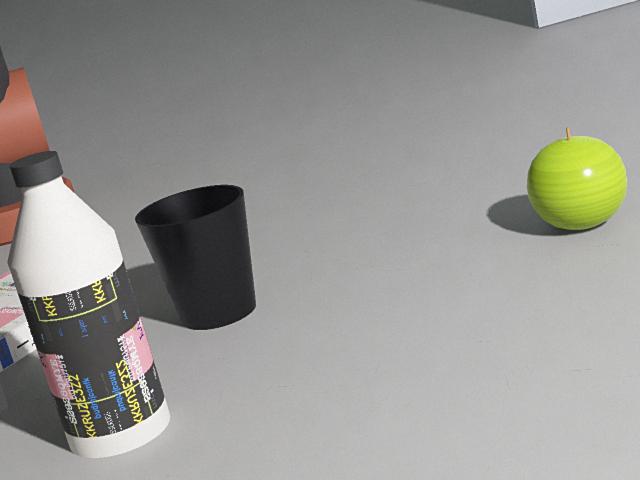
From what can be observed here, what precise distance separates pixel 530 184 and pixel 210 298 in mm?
264

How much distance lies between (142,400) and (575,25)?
1.081m

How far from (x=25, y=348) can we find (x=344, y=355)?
0.288 m

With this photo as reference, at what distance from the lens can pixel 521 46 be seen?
161.0cm

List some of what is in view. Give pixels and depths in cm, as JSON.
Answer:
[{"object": "bottle", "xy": [83, 316], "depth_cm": 73.5}]

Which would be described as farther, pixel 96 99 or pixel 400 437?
pixel 96 99

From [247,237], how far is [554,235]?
0.795 feet

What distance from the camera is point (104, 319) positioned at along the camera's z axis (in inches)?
29.20

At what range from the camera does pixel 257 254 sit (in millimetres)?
1066

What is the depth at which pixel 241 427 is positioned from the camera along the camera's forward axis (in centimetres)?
76.3

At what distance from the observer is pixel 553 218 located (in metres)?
0.928

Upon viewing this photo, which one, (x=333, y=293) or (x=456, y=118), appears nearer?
(x=333, y=293)

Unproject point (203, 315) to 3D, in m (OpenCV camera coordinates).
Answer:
(-0.090, 0.058, 0.922)

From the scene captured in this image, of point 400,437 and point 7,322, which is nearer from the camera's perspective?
point 400,437

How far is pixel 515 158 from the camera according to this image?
1156mm

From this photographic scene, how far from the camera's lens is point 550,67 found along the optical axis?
1464mm

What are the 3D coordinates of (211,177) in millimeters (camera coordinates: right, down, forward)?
(-122, -70, 1344)

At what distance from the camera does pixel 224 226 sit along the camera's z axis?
2.945 ft
